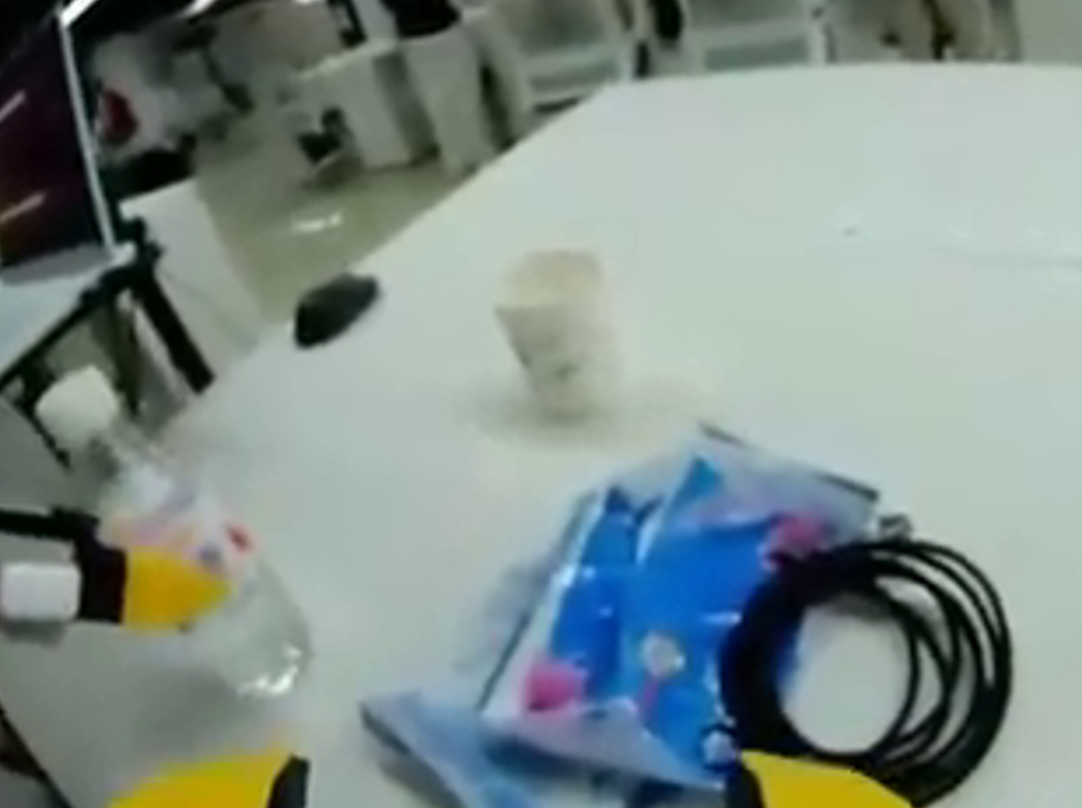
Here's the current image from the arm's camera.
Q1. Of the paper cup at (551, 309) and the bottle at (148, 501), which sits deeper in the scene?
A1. the paper cup

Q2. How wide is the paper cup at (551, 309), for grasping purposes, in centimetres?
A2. 5.4 cm

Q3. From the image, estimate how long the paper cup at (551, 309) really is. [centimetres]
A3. 9.8 cm

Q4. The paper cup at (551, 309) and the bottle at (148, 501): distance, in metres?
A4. 0.223 m

